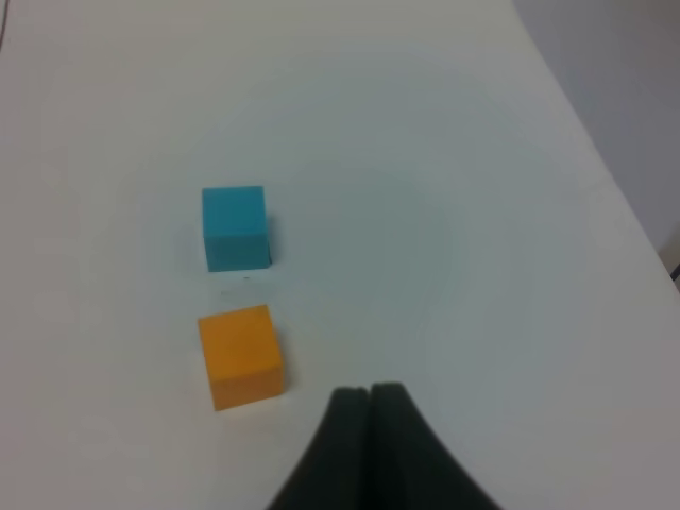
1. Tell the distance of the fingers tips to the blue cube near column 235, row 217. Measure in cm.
31.1
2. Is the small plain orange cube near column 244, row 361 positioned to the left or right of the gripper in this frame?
left
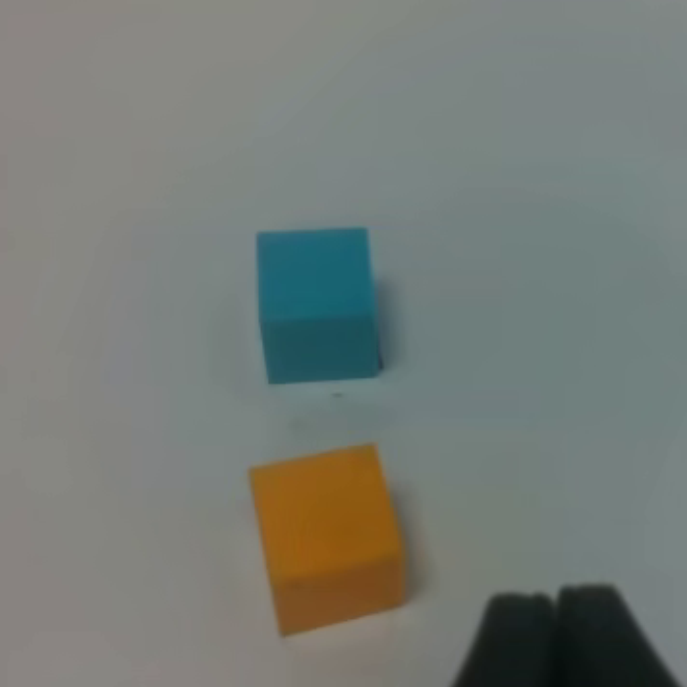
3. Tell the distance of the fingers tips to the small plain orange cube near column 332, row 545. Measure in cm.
24.1
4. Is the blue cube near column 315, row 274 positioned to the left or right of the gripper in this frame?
left
